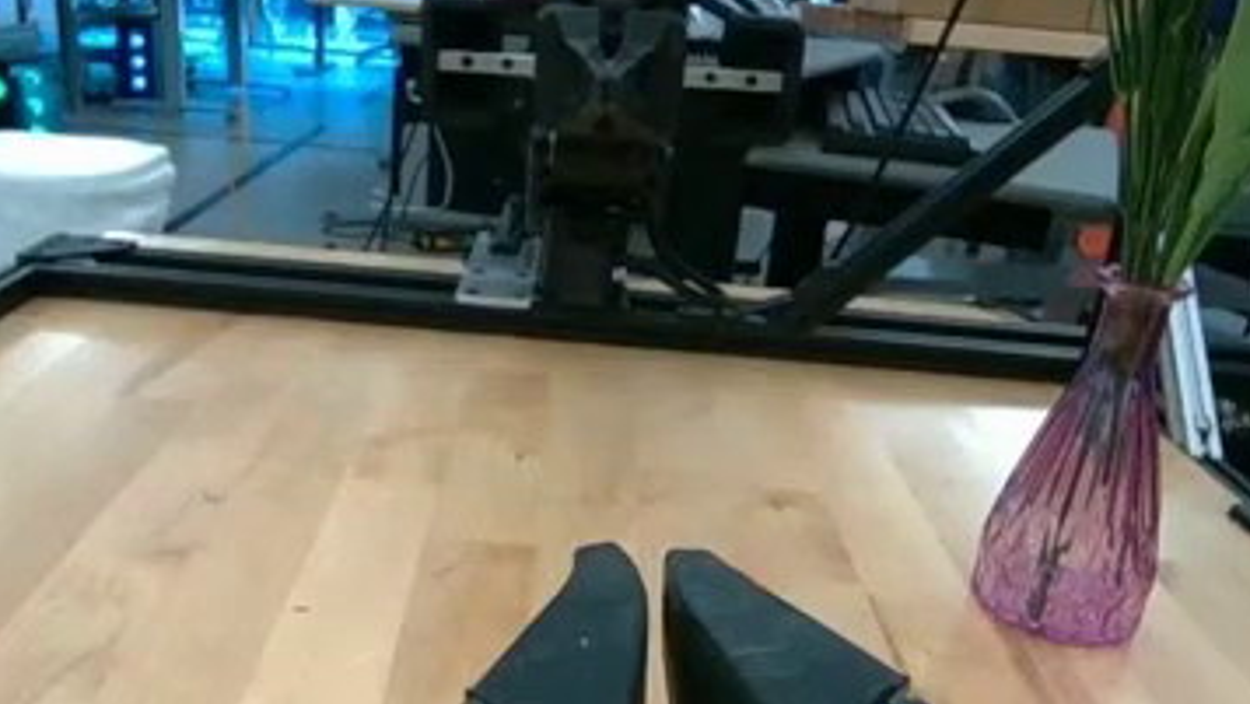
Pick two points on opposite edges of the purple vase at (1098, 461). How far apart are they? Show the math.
Real span ≈ 14.3 cm
Edges: (1041, 635), (1155, 293)
Span in the image = √((1155 − 1041)² + (635 − 293)²) = 360 px
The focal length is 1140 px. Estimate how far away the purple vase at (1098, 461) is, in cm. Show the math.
Depth = focal length × real span / span in the image = 1140 × 14.3 / 360 = 45.3 cm
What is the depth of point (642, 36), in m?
0.538
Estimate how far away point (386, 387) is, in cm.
66.0
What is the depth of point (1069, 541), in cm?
45.4
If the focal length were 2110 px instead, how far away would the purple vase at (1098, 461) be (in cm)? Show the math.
Depth = focal length × real span / span in the image = 2110 × 14.3 / 360 = 83.8 cm
